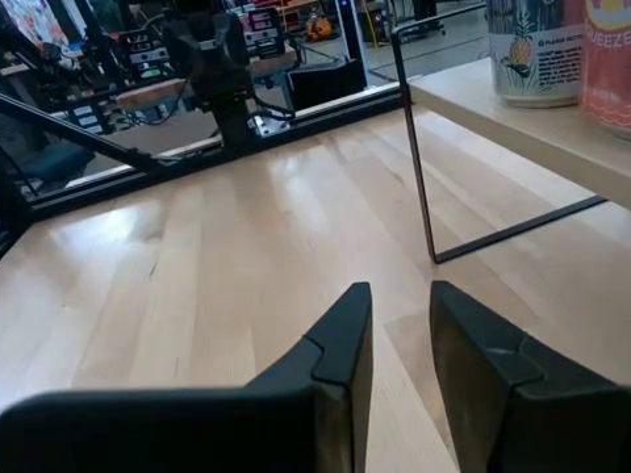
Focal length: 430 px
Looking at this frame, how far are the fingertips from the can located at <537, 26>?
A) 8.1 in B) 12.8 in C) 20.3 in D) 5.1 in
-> D
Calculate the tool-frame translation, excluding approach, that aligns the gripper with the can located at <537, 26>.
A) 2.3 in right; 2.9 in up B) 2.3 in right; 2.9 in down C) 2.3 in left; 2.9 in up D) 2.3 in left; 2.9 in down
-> A
